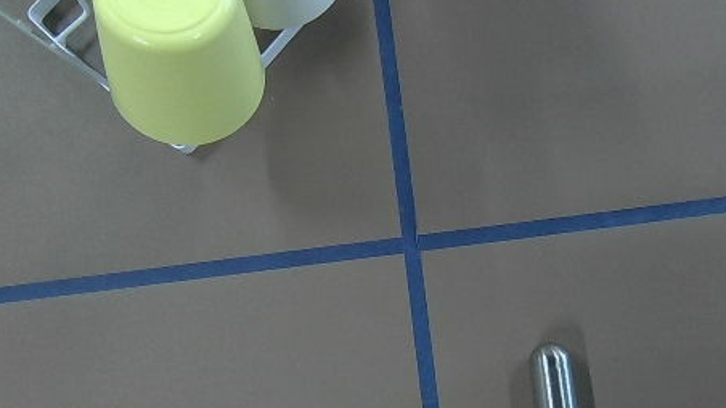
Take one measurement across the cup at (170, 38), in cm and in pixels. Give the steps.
Real span ≈ 6.2 cm
Opposite edges: (104, 55), (247, 19)
Span in pixels = √((247 − 104)² + (55 − 19)²) = 147 px
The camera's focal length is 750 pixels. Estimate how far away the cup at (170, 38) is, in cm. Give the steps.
Depth = focal length × real span / span in pixels = 750 × 6.2 / 147 = 31.6 cm
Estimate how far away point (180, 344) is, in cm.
44.3
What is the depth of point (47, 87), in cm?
46.2
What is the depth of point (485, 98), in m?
0.45
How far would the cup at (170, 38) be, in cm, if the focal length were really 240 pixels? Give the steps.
Depth = focal length × real span / span in pixels = 240 × 6.2 / 147 = 10.1 cm
